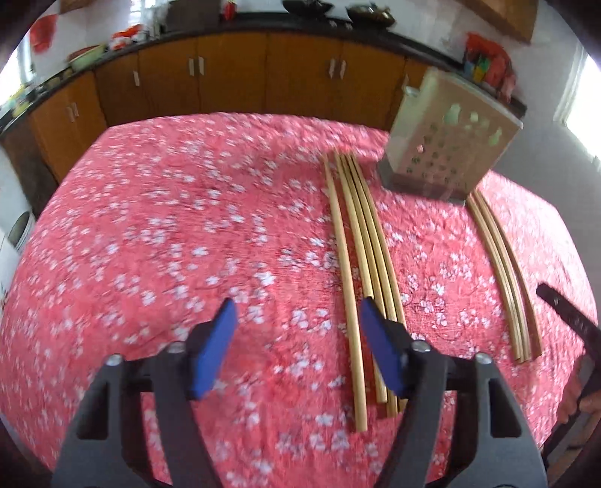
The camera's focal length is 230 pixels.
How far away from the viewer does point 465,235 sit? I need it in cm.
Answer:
21.8 cm
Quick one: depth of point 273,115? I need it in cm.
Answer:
30.3 cm
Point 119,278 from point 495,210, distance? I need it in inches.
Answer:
18.9 in
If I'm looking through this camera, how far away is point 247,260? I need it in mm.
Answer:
169 mm
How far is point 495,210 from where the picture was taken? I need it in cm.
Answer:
26.5 cm
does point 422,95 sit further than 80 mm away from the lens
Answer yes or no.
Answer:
yes
